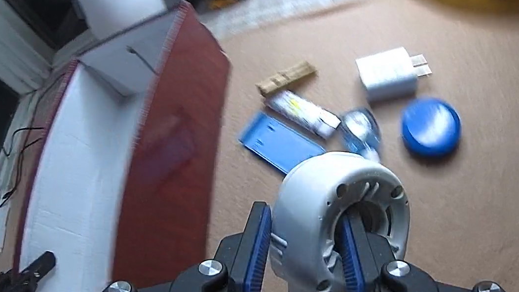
The white charger measures 4.4 centimeters across.
The small tube is at a depth of 27.3 centimeters.
Seen from the camera, of the blue lid and the wooden clip the further one is the wooden clip.
Depth-wise, of the blue card holder and the box, the nearer is the box.
